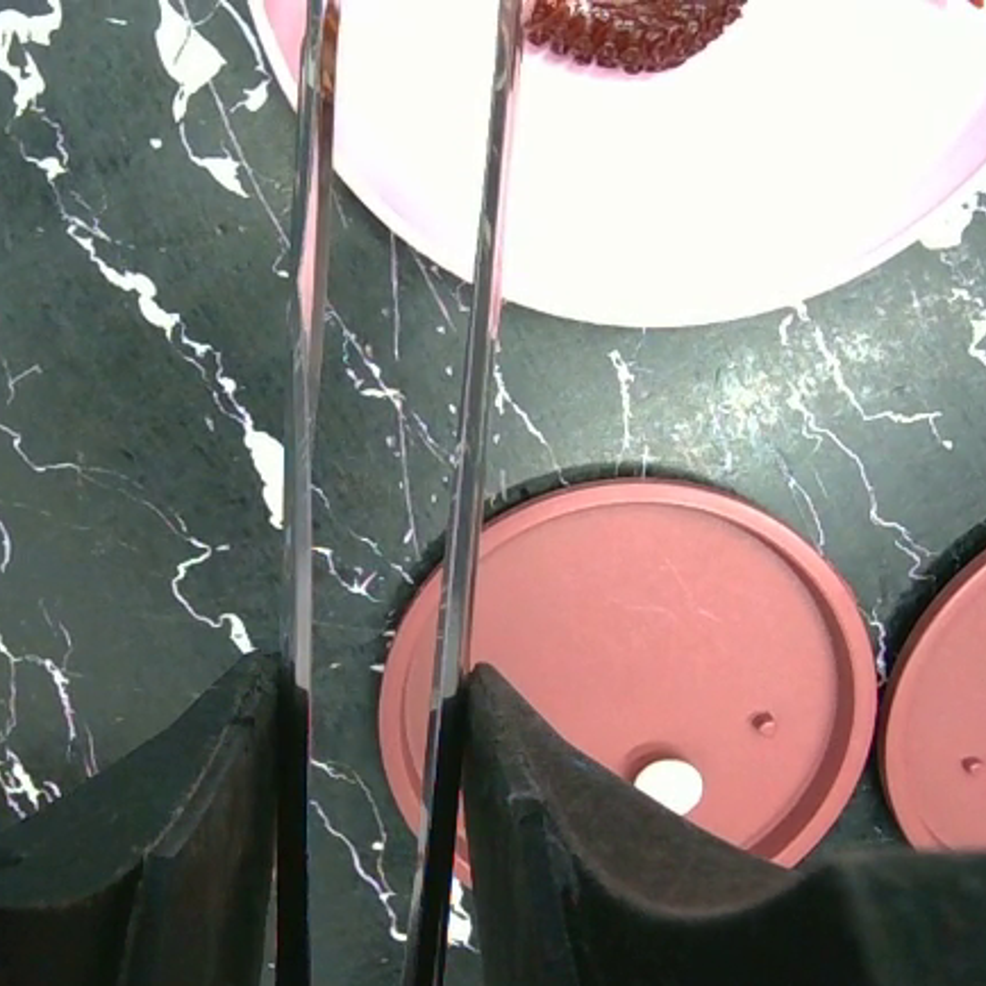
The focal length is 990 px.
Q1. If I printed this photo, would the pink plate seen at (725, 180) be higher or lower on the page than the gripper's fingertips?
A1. higher

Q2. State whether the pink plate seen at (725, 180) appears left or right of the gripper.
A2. right

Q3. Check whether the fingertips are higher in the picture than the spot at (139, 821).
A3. yes

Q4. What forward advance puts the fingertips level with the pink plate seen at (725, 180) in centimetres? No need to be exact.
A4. approximately 15 cm

